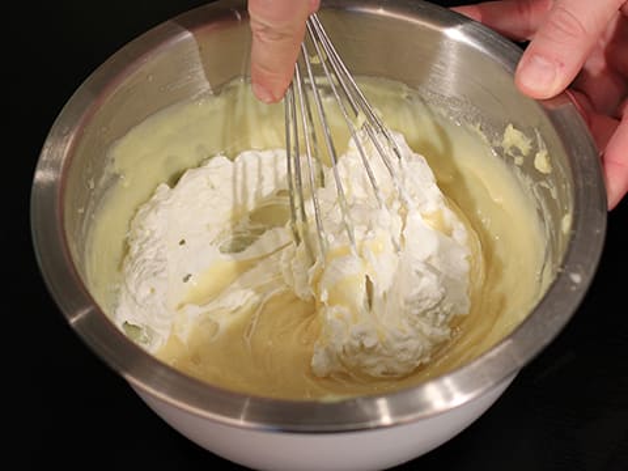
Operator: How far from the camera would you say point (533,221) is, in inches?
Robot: 19.4
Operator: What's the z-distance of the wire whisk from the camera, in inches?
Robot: 21.4
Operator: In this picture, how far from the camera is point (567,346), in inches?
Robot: 20.0
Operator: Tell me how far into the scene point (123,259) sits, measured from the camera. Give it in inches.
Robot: 19.9
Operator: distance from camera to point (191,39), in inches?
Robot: 19.8
